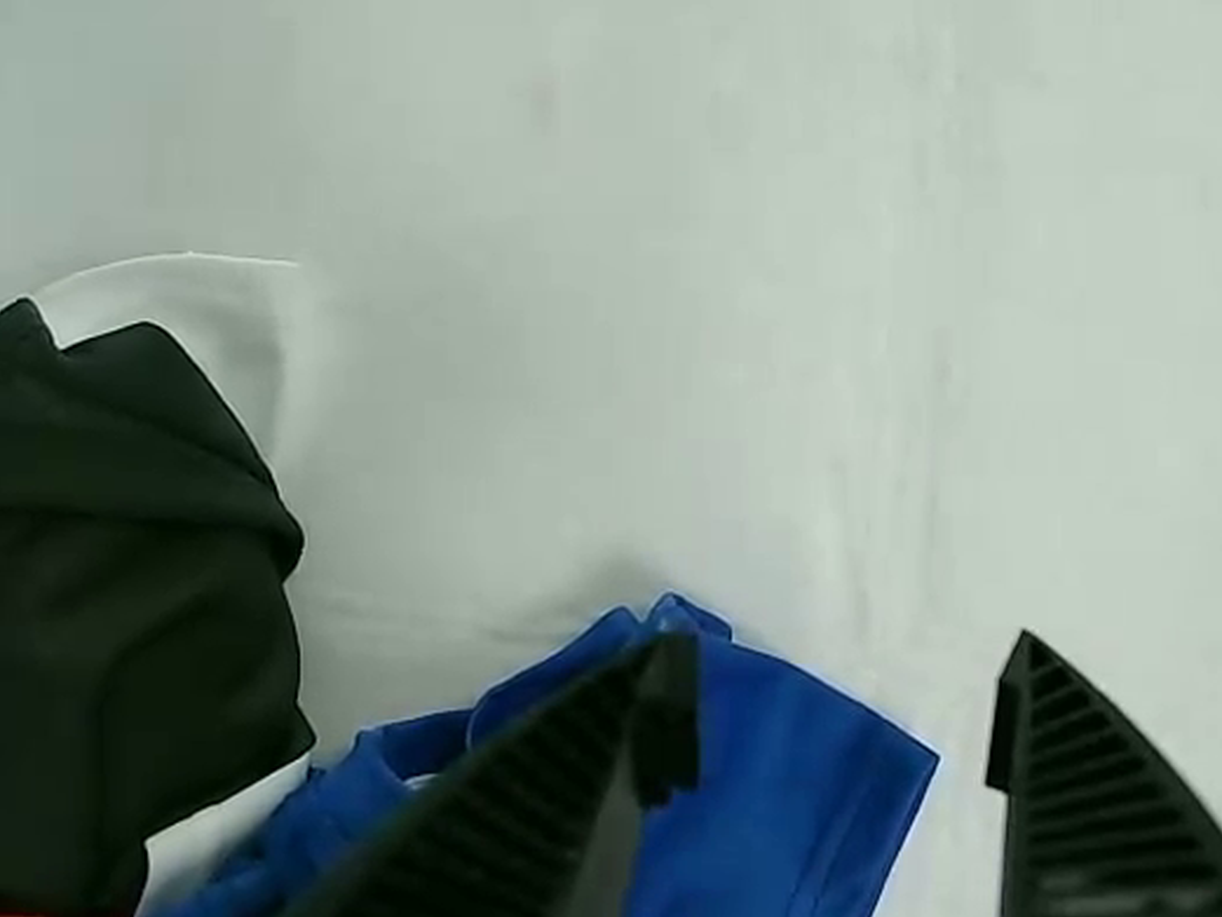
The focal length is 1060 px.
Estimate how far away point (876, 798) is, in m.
0.272
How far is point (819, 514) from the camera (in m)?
0.285
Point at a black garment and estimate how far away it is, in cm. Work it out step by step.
Pixel: (151, 542)
Edges: (154, 327), (154, 831)
Size in the image = 831 − 327 = 504 px
Real size ≈ 12.0 cm
Distance = focal length × real size ÷ size in the image = 1060 × 12.0 ÷ 504 = 25.2 cm
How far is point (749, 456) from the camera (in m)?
0.288
